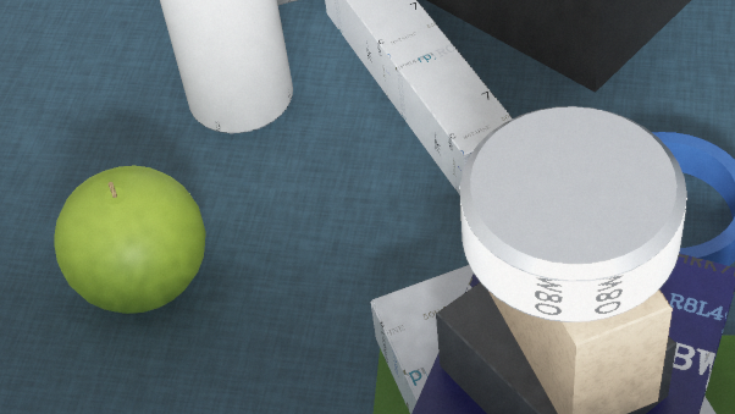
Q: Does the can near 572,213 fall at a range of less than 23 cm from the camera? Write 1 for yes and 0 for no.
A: 0
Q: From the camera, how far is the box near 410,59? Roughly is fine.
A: 79 cm.
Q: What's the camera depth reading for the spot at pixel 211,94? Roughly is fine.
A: 79 cm.
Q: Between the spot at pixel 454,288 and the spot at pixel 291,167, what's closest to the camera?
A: The spot at pixel 454,288.
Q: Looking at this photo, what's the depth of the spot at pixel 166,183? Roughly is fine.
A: 71 cm.
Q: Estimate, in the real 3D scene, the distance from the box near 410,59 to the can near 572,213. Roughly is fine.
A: 32 cm.
